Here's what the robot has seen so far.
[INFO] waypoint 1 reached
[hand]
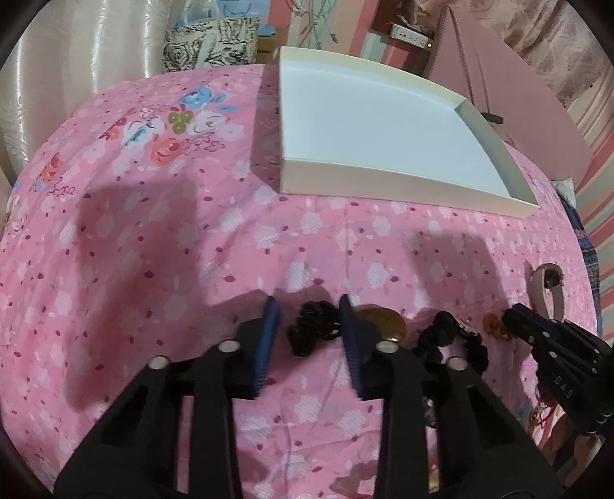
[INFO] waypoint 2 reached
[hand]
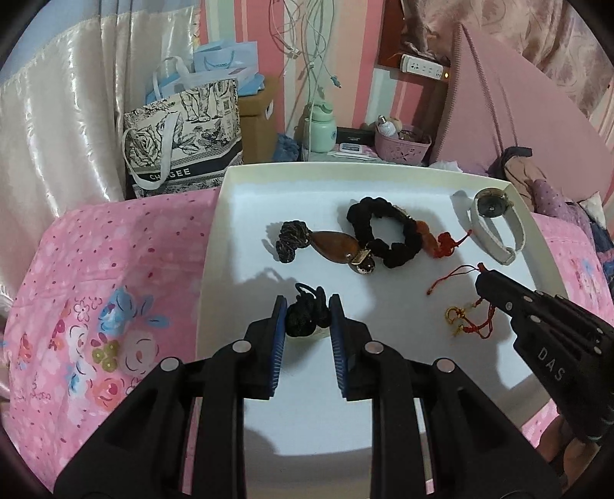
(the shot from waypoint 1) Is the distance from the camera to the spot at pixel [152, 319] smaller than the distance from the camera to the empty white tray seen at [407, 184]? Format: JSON {"result": true}
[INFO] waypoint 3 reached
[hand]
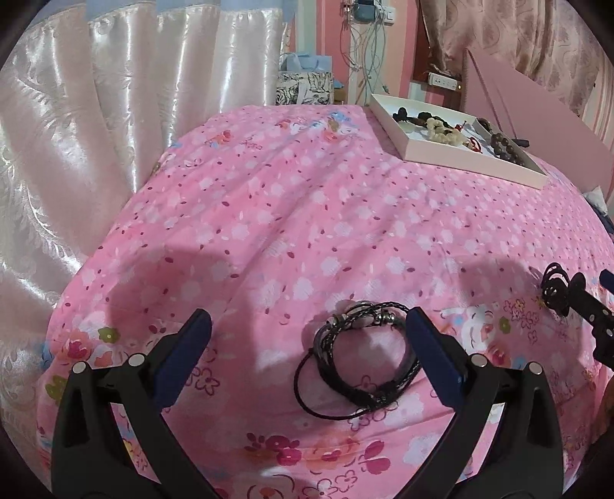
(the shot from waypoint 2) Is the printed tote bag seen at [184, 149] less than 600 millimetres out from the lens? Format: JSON {"result": true}
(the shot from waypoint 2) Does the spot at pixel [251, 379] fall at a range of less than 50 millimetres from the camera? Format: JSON {"result": false}
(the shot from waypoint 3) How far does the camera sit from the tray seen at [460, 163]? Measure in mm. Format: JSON {"result_mm": 273}
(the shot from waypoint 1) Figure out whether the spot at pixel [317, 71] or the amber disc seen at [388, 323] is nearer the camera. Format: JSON {"result": "amber disc seen at [388, 323]"}
